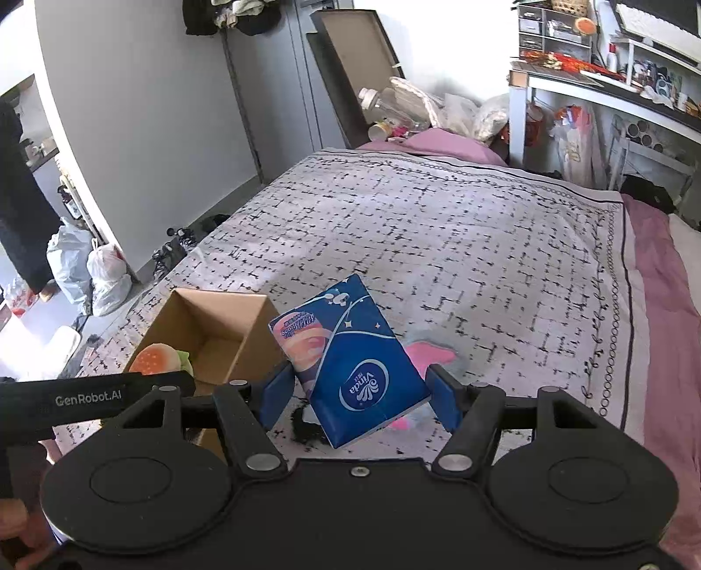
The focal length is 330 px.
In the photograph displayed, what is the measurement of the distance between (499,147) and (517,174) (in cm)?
28.0

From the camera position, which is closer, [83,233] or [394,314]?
[394,314]

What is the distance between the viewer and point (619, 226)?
45.3 centimetres

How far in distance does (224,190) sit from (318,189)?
121.0 cm

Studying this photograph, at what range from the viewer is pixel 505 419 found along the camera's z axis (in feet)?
0.264

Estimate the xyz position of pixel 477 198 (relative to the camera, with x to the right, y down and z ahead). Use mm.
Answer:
(215, -165, 556)

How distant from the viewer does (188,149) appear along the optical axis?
133.6cm

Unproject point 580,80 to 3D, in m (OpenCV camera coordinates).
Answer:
(0.473, -0.448, 0.474)

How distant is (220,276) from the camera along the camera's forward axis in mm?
524

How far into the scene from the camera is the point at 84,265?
1133mm

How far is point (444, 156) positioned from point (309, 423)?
0.672m

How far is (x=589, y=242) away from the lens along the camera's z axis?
1.469 feet

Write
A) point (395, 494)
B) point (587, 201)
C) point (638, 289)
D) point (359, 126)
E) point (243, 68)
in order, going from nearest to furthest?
1. point (395, 494)
2. point (638, 289)
3. point (587, 201)
4. point (359, 126)
5. point (243, 68)

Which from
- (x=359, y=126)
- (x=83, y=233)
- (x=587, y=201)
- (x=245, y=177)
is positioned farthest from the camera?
(x=245, y=177)

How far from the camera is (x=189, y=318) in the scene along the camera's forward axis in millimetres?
393

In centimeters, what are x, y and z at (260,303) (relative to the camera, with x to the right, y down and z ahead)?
(-10.6, 1.5, 33.7)

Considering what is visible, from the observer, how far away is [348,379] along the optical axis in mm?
126

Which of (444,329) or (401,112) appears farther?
(401,112)

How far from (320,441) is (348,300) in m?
0.218

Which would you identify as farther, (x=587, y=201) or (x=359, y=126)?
(x=359, y=126)

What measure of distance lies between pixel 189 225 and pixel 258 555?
5.653 feet

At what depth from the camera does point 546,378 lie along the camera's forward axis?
30.6 cm

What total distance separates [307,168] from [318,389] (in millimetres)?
715
